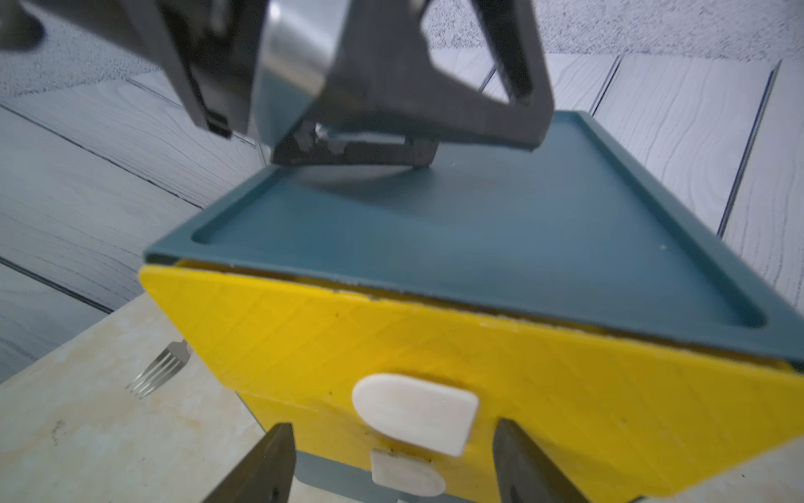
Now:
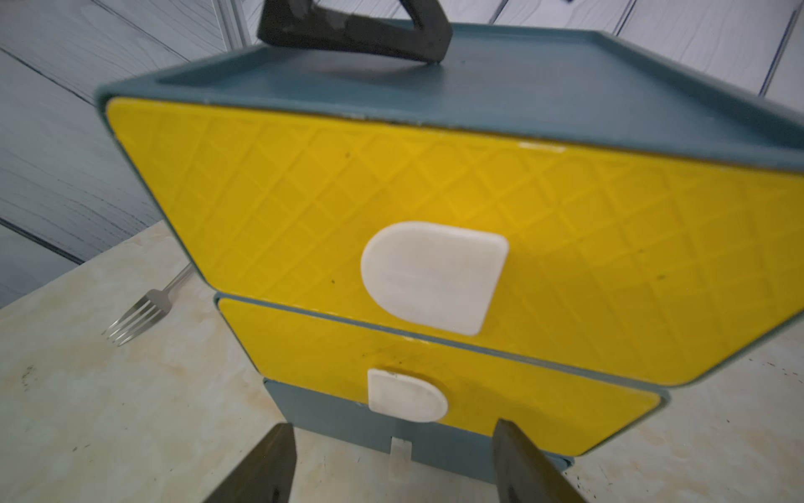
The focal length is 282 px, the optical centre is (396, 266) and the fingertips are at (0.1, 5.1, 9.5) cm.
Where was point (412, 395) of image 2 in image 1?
[412, 474]
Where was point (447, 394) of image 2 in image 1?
[444, 475]
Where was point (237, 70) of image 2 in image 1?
[255, 196]
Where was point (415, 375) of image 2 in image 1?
[415, 456]
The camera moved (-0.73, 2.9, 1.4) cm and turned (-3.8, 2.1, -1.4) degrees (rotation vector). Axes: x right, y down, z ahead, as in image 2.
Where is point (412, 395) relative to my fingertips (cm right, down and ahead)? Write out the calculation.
In image 1: (412, 474)
Lens distortion: small, but non-square pixels can throw off triangulation
Depth ≈ 12.8 cm
Right of the camera ≈ 0.7 cm
Down from the camera ≈ 5.5 cm
From the fingertips = (right, down, depth) − fingertips = (0.7, 5.5, 12.8) − (0.1, 5.1, 9.5) = (0.6, 0.4, 3.3) cm
Would closing now pinch that exact spot? no
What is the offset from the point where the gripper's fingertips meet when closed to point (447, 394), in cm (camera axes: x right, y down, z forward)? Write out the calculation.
In image 1: (444, 475)
Lens distortion: small, but non-square pixels can throw off triangulation
Depth ≈ 13.4 cm
Right of the camera ≈ 2.4 cm
Down from the camera ≈ 5.7 cm
From the fingertips = (right, down, depth) − fingertips = (2.4, 5.7, 13.4) − (0.1, 5.1, 9.5) = (2.3, 0.6, 3.9) cm
Would closing now pinch that exact spot? no
